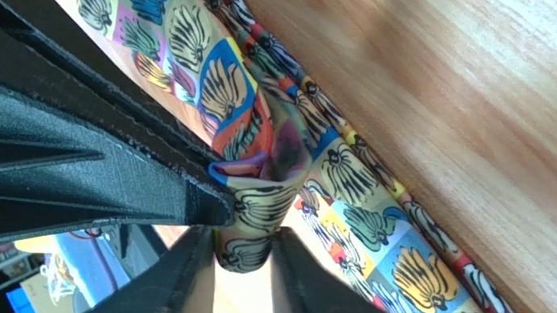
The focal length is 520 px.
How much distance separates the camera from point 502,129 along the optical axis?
0.118 meters

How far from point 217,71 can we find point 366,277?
0.078 meters

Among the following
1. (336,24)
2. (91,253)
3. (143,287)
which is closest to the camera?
(143,287)

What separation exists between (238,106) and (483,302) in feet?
0.271

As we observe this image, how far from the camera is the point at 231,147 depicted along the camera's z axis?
0.134 metres

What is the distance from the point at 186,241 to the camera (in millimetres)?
122

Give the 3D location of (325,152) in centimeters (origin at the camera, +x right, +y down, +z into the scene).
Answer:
(1.4, -0.1, 15.9)

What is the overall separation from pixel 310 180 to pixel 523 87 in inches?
2.85

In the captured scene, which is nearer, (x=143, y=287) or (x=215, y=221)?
(x=143, y=287)

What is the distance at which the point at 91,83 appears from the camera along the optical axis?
0.367 ft

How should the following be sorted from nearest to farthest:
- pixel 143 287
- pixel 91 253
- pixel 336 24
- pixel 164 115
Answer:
pixel 143 287
pixel 164 115
pixel 336 24
pixel 91 253

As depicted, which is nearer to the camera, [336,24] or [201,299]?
[201,299]

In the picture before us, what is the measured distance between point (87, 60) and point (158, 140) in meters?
0.023

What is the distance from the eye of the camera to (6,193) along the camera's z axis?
0.127 meters

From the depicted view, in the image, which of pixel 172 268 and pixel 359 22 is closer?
pixel 172 268

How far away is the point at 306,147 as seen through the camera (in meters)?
0.135

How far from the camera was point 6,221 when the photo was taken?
125mm

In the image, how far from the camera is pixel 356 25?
14.1 centimetres

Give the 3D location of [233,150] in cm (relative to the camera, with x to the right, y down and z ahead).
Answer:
(-1.2, -0.1, 13.3)

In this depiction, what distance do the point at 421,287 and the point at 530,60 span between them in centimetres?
6.8

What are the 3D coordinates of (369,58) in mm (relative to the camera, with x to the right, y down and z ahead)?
(24, -26, 141)

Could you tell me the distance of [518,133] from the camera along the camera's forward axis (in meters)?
0.116
